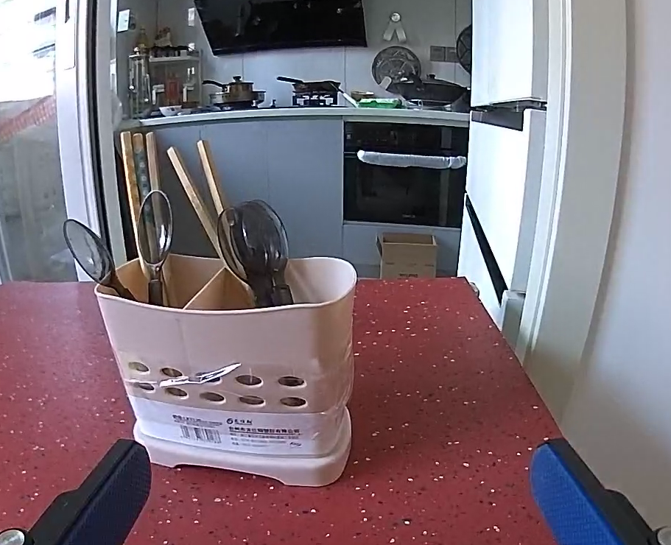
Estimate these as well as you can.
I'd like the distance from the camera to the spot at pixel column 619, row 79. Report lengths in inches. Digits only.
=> 14.4
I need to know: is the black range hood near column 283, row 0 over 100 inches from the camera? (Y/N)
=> N
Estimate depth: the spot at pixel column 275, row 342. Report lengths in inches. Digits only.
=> 9.1
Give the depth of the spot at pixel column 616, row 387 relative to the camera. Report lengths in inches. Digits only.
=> 18.8
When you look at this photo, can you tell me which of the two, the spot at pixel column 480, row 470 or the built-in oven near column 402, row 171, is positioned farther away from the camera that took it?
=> built-in oven near column 402, row 171
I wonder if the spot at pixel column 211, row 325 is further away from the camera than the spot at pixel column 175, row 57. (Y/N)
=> N
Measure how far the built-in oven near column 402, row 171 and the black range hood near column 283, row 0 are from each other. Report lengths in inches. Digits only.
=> 45.4
